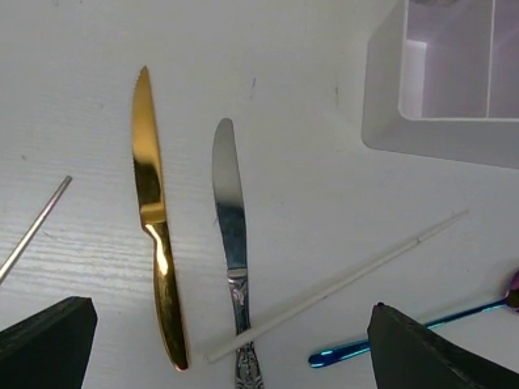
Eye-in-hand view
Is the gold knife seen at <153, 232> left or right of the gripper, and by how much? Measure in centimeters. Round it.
6 centimeters left.
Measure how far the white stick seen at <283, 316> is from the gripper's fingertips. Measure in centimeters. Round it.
Close to 23 centimeters.
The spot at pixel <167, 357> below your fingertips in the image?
Yes.
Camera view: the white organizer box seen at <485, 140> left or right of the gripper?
Right for the white organizer box seen at <485, 140>.
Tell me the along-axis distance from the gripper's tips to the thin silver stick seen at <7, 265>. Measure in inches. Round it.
Close to 5 inches.
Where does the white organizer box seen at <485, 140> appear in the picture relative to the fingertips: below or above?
The white organizer box seen at <485, 140> appears above the fingertips in the picture.
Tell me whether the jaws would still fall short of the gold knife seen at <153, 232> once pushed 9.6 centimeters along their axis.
Yes.
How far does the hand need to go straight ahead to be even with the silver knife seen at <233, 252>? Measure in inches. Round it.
Looks like 6 inches.
